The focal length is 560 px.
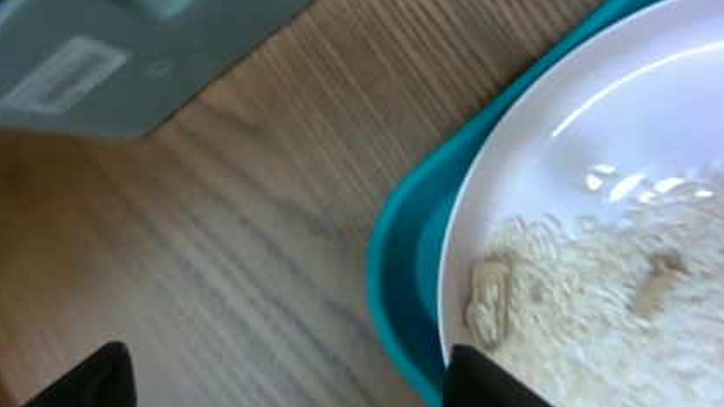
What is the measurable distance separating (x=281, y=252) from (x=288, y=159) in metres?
0.036

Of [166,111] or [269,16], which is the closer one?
[269,16]

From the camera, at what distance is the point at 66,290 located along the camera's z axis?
0.790ft

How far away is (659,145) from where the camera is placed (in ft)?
0.578

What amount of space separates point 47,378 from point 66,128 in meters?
0.138

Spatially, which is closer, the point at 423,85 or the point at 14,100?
the point at 14,100

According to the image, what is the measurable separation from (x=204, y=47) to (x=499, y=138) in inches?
3.95

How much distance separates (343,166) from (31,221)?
150 millimetres

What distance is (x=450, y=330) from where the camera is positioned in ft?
0.609

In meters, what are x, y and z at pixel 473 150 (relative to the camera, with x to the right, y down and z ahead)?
(0.035, -0.017, 0.185)

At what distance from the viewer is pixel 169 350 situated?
23.2 cm

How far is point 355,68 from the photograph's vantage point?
0.663 feet

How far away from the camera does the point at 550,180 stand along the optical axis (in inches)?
7.17

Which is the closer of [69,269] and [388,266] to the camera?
[388,266]

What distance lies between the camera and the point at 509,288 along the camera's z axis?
18.9 centimetres

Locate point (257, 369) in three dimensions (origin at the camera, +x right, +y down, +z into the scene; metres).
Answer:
(-0.042, 0.066, 0.224)

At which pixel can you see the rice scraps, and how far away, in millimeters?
[673, 326], 181 millimeters

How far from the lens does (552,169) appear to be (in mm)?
181
